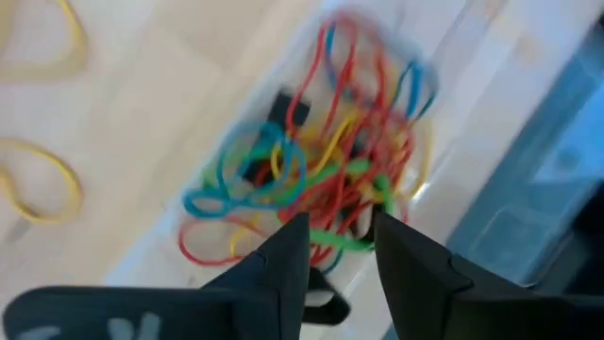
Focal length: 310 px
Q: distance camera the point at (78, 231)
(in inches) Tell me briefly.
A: About 6.2 inches from the camera.
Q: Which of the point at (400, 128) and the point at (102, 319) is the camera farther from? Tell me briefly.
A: The point at (400, 128) is more distant.
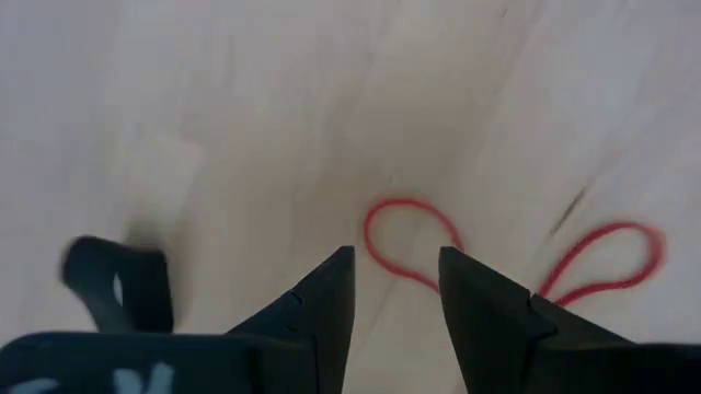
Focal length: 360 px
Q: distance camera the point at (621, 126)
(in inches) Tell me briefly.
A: About 5.4 inches from the camera.
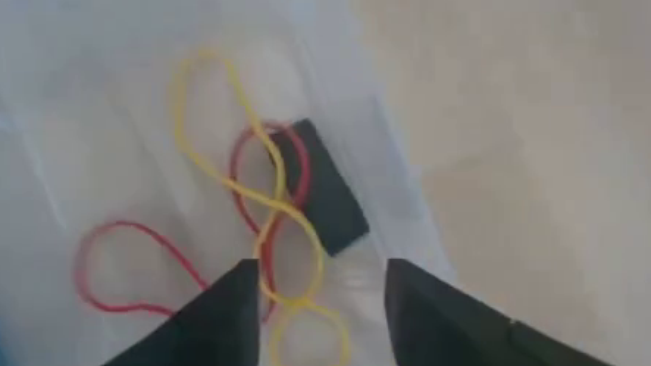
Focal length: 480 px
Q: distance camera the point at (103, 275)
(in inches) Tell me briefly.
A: About 7.4 inches from the camera.
